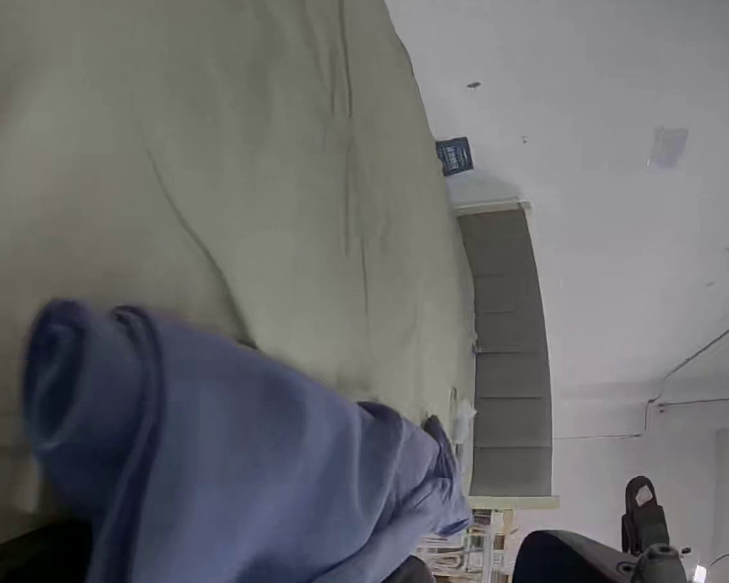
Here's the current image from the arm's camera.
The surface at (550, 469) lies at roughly 100.2 cm from the camera.
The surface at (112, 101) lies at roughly 8.8 cm from the camera.
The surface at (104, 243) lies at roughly 8.5 cm from the camera.
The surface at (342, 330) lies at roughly 23.9 cm from the camera.
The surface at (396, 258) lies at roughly 39.8 cm from the camera.
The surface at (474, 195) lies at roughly 154.3 cm from the camera.
